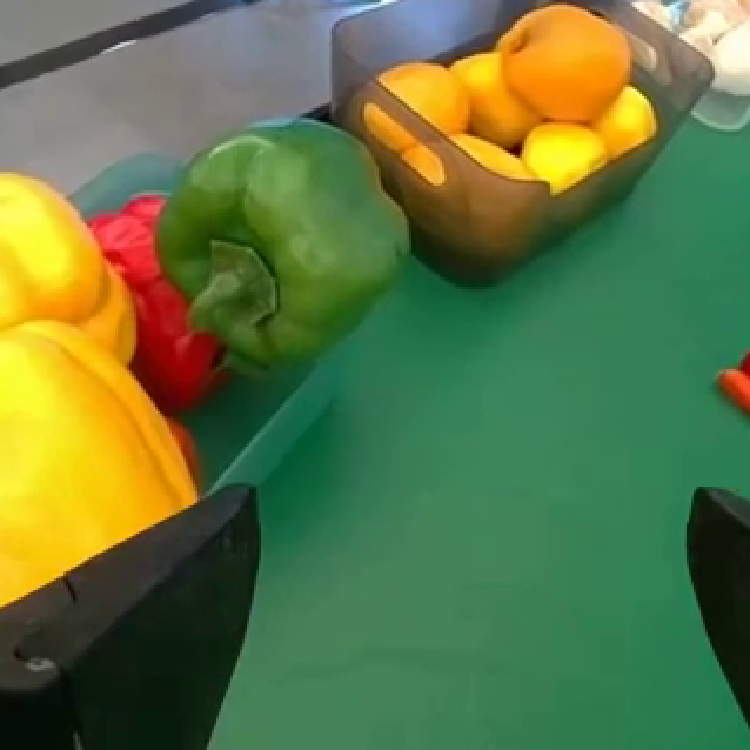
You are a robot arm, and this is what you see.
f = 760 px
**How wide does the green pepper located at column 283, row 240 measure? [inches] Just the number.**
2.9

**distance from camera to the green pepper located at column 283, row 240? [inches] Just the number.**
9.0

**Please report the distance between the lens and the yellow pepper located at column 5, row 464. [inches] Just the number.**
6.5

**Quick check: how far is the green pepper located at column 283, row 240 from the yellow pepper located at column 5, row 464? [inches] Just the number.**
4.0

